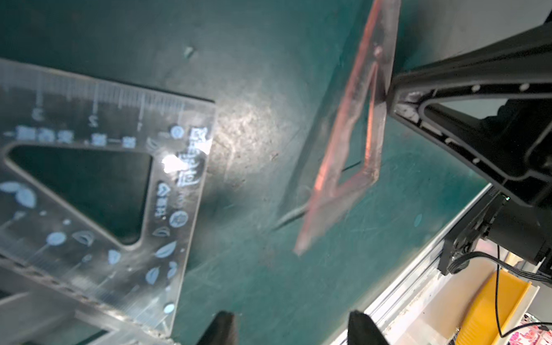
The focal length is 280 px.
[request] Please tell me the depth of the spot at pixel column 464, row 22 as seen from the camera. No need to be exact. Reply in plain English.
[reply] The spot at pixel column 464, row 22 appears at a camera distance of 15 cm.
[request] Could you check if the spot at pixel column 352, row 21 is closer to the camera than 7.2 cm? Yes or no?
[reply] No.
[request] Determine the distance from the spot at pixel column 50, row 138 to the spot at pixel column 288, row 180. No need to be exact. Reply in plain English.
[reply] distance from the spot at pixel column 50, row 138 to the spot at pixel column 288, row 180 is roughly 8 cm
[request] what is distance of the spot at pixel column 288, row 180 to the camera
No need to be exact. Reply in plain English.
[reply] The spot at pixel column 288, row 180 sits 12 cm from the camera.
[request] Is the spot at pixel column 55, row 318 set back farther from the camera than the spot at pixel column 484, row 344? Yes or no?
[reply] No.
